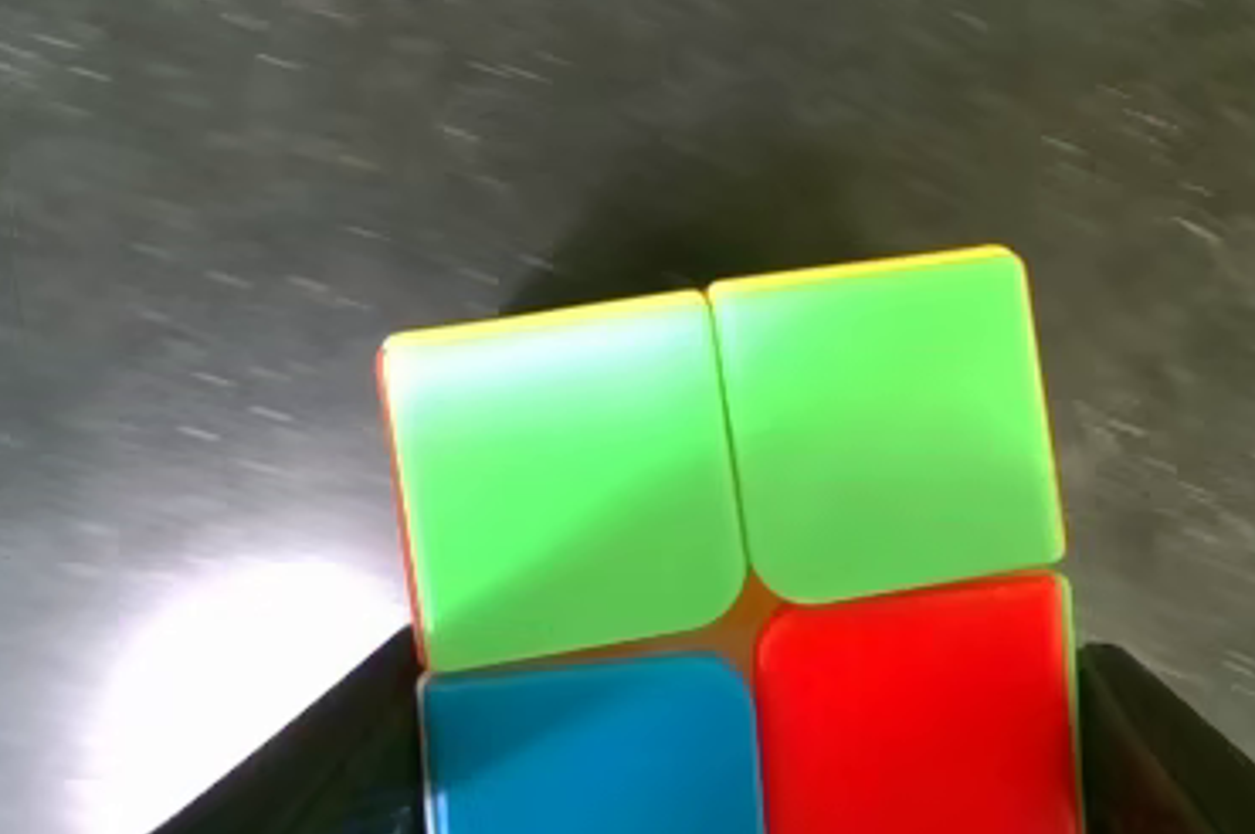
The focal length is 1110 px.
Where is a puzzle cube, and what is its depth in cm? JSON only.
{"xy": [730, 581], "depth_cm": 9.0}
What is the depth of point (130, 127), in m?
0.129
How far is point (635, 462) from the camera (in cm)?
9.0
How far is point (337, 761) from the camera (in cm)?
7.6
